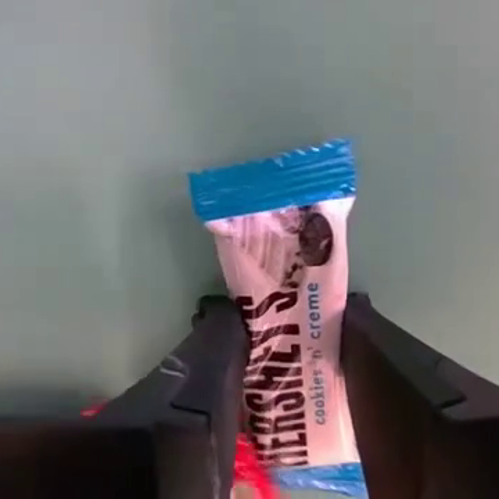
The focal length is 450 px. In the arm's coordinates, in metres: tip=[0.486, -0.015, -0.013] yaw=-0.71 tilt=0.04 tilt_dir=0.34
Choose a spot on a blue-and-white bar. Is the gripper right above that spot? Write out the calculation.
Blue-and-white bar: pixel (287, 333)
Going straight down, the gripper lands at: (299, 325)
Gap right in the picture ≈ -0.004 m
Gap up in the picture ≈ 0.006 m
Picture right, in the arm's axes = (cos(yaw), sin(yaw)) = (cos(-0.71), sin(-0.71)) = (0.758, -0.652)
Picture up, in the arm's axes = (-sin(yaw), cos(yaw)) = (0.652, 0.758)
Move = gap right * picture right + gap up * picture up = -0.004 * (0.758, -0.652) + 0.006 * (0.652, 0.758) = (0.001, 0.007) m
Goal = tip + move = (0.486, -0.015) + (0.001, 0.007) = (0.487, -0.008) m
Length of the move = sqrt(0.001^2 + 0.007^2) = 0.007 m
Lined up (within 0.02 m)? 0.007 < 0.02, so yes
